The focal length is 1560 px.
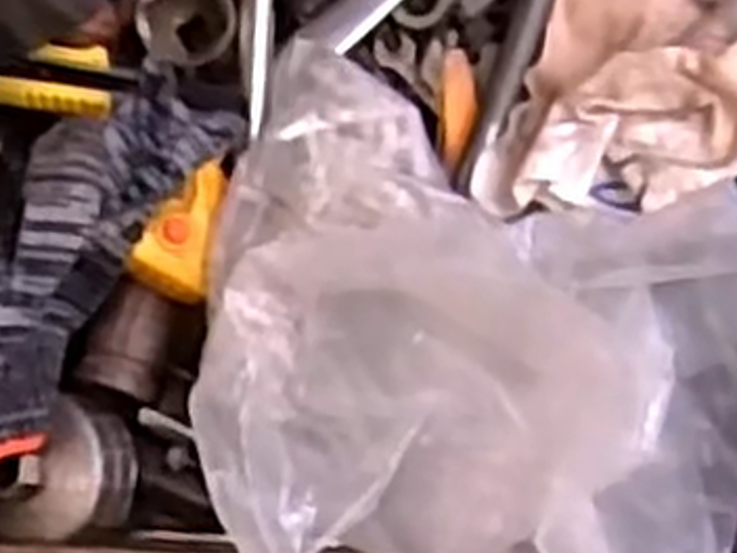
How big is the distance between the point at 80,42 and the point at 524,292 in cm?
21.6

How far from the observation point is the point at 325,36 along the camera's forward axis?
0.669 meters

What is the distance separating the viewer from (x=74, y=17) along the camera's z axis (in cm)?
61.7

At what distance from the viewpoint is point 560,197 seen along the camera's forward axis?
0.627 meters

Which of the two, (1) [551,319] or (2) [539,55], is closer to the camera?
(1) [551,319]

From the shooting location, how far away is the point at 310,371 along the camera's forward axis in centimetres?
61.3

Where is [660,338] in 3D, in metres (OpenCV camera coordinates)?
(0.110, 0.023, 0.582)

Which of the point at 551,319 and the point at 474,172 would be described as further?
the point at 474,172

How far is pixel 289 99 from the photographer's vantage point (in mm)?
661

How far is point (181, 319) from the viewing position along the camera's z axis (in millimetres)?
649

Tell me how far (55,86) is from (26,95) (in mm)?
12

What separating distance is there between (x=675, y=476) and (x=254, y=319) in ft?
0.575

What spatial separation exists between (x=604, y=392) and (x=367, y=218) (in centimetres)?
12.2

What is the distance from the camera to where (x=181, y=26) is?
0.676m

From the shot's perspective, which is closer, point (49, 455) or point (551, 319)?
point (551, 319)

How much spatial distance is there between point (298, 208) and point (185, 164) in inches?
2.07

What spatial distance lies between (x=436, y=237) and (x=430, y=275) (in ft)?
0.053

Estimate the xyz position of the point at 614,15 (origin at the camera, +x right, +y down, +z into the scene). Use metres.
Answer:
(0.105, -0.111, 0.661)

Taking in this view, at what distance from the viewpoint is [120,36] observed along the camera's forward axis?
664 millimetres

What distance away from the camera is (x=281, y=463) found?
0.583m

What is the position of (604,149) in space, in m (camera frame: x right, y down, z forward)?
(0.096, -0.052, 0.633)
